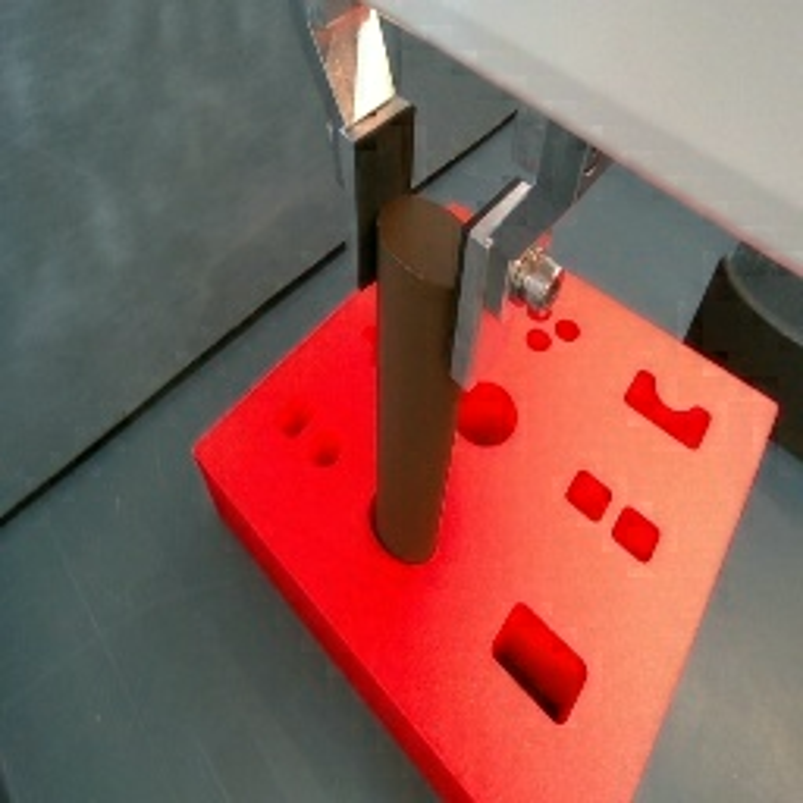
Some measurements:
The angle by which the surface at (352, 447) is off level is 2°.
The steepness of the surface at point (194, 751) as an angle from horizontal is 0°.
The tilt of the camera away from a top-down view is 41°.
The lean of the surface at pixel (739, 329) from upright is 3°.
